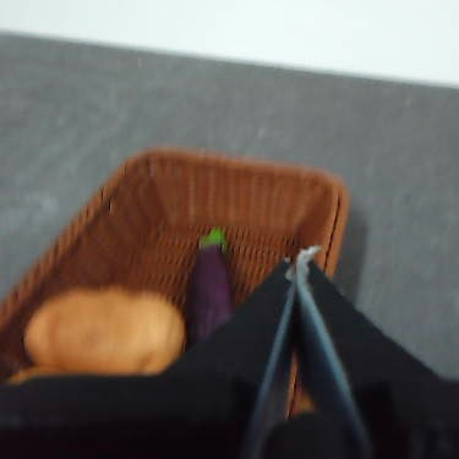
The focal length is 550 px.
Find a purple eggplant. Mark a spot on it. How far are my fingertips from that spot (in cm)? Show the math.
Where the fingertips would meet: pixel (302, 271), depth ≈ 13.4 cm
Purple eggplant: pixel (211, 306), depth ≈ 35.8 cm
Forward = object depth − fingertip depth = 35.8 − 13.4 = 22.4 cm
Right of the fingertips ≈ -6.0 cm
Down from the fingertips ≈ 6.6 cm
Total distance = √(forward² + right² + down²) = √(22.4² + (-6.0)² + 6.6²) = 24.1 cm
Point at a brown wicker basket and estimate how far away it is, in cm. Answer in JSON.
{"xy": [131, 239], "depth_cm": 44.3}
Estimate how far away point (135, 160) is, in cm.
46.3
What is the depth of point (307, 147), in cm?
61.5
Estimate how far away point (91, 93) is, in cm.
67.6
